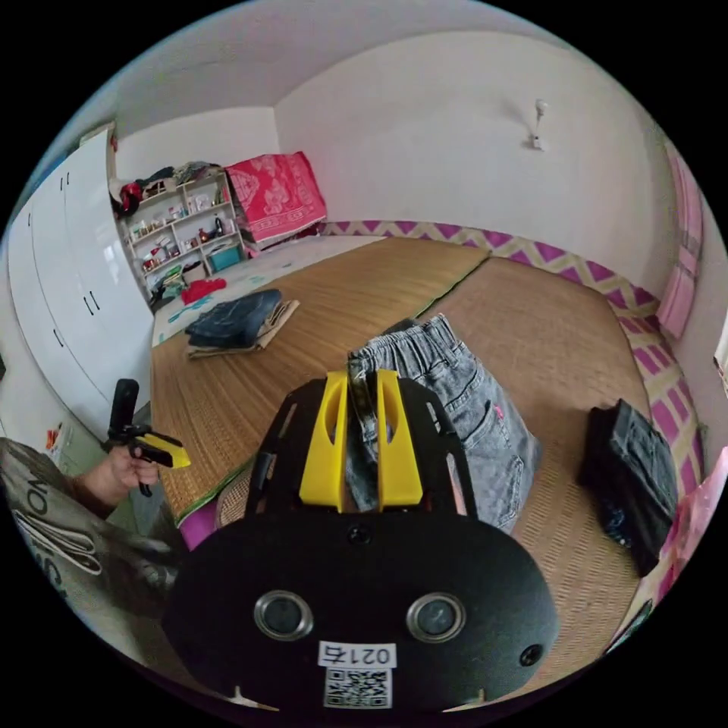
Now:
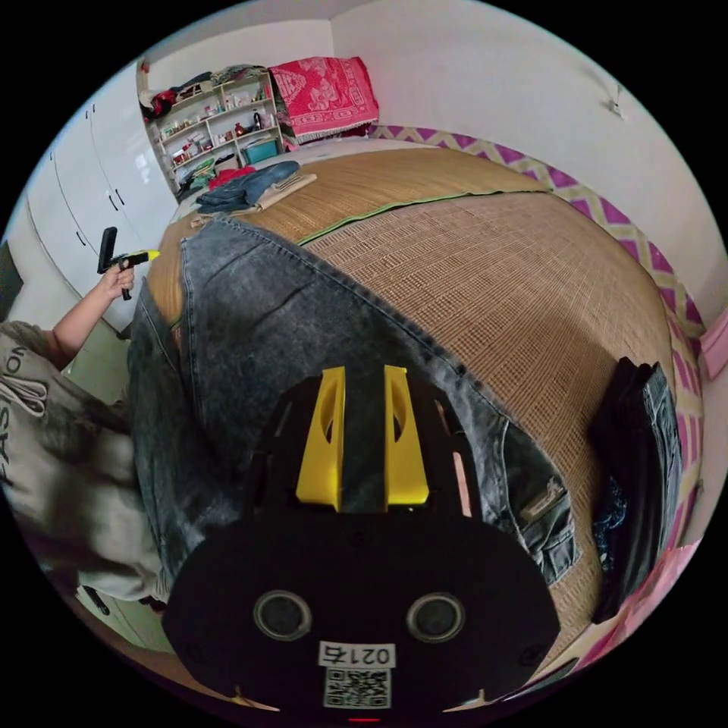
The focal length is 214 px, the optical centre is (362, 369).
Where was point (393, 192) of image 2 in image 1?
[375, 318]
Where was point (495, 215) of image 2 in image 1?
[465, 316]
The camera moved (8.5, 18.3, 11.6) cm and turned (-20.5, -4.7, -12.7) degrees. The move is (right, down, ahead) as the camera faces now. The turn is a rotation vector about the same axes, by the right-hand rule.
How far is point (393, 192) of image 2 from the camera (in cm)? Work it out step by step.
In image 1: (375, 318)
Lens distortion: too large to triangulate
Depth ≈ 67.4 cm
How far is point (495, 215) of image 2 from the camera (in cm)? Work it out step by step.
In image 1: (465, 316)
Lens distortion: too large to triangulate
Depth ≈ 60.0 cm
